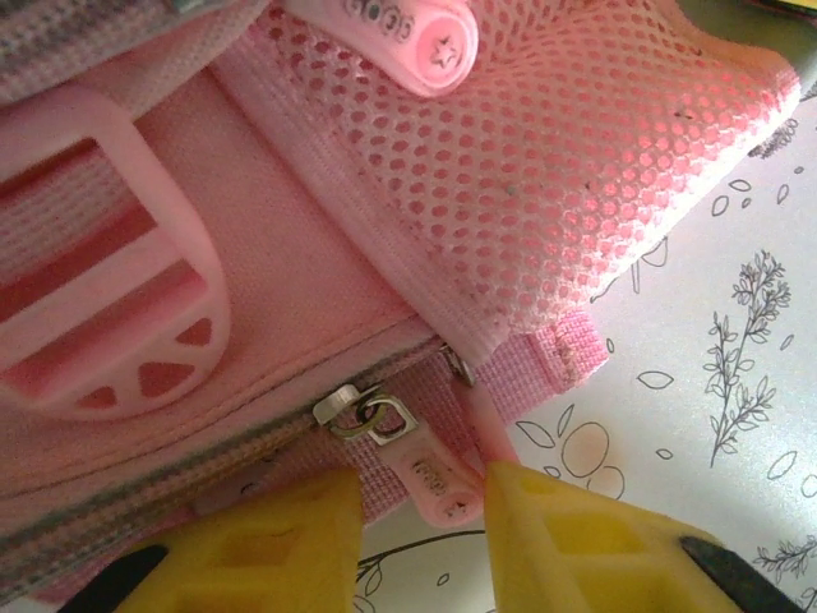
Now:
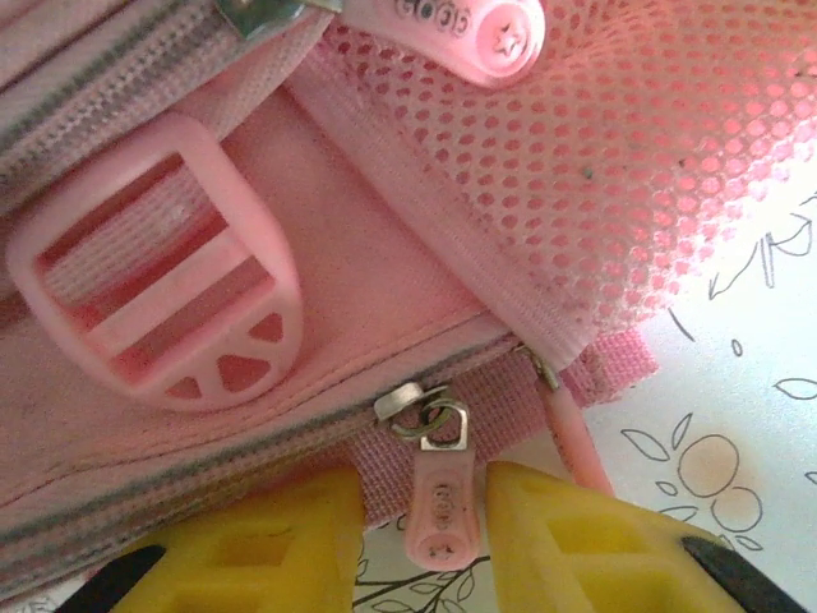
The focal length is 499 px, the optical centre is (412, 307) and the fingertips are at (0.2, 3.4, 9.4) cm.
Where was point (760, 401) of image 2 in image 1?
[626, 391]
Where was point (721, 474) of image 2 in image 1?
[595, 456]
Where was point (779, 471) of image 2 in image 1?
[639, 451]
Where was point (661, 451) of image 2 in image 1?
[549, 439]
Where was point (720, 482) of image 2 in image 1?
[594, 463]
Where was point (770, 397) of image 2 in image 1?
[633, 388]
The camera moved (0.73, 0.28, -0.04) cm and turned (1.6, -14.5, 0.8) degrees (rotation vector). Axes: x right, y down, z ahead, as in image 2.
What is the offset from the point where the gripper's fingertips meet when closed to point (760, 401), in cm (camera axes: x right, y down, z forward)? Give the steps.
Match in image 1: (626, 391)
Lens distortion: small
Without the rotation = (626, 391) rotated by (-1.6, 14.5, -0.8) degrees = (801, 416)
Shift in x = 801 - 760 = 41 px
Pixels from centre = 801 - 412 = 389 px
Depth = (focal length * move right - pixels from centre * move ahead) / shift = (499 * 0.73 - 389 * (-0.04)) / 41 = (364.27 - (-15.56)) / 41 = 379.83 / 41 = 9.3 cm
Right of the camera = (x - centre x) * depth / focal length = (760 - 412) * 9.3 / 499 = 6.5 cm
Down from the camera = (y - centre y) * depth / focal length = (401 - 307) * 9.3 / 499 = 1.8 cm
From the fingertips = (right, down, depth) - fingertips = (6.5, 1.8, 9.3) - (0.2, 3.4, 9.4) = (6.3, -1.6, -0.1) cm
Between the fingers? no
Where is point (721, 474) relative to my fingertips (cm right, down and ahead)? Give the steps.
Match in image 1: (595, 456)
Lens distortion: small
Without the rotation = (595, 456) rotated by (-1.6, 14.5, -0.8) degrees = (762, 490)
Shift in x = 762 - 721 = 41 px
Pixels from centre = 762 - 412 = 350 px
Depth = (focal length * move right - pixels from centre * move ahead) / shift = (499 * 0.73 - 350 * (-0.04)) / 41 = (364.27 - (-14)) / 41 = 378.27 / 41 = 9.2 cm
Right of the camera = (x - centre x) * depth / focal length = (721 - 412) * 9.2 / 499 = 5.7 cm
Down from the camera = (y - centre y) * depth / focal length = (474 - 307) * 9.2 / 499 = 3.1 cm
From the fingertips = (right, down, depth) - fingertips = (5.7, 3.1, 9.2) - (0.2, 3.4, 9.4) = (5.5, -0.3, -0.2) cm
Between the fingers? no
